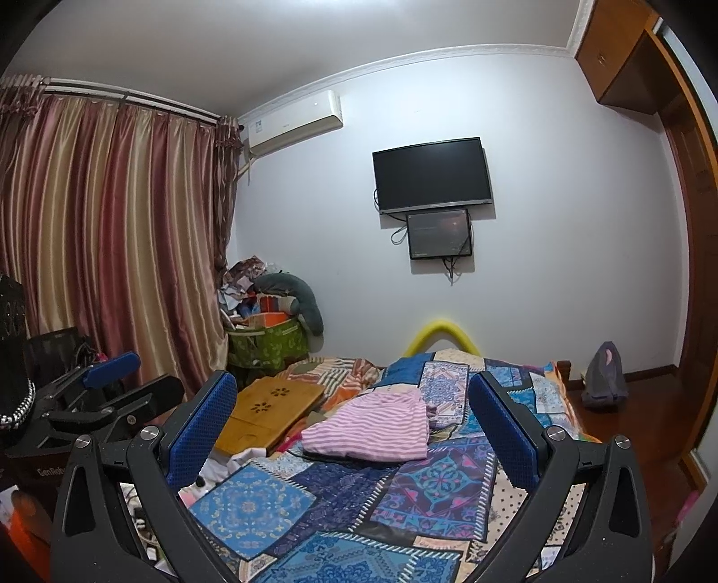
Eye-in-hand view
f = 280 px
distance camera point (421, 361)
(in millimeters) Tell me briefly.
The z-distance from the camera to point (421, 361) is 1050 millimeters.
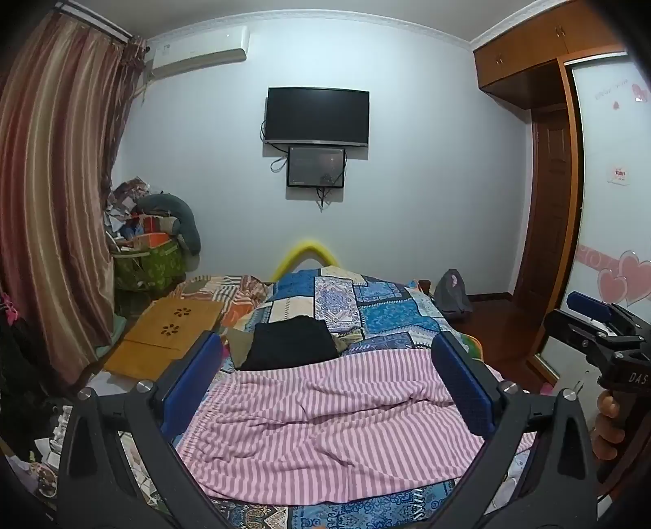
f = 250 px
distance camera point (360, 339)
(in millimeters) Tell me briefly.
The z-distance from the camera to point (360, 339) is 708 millimeters.
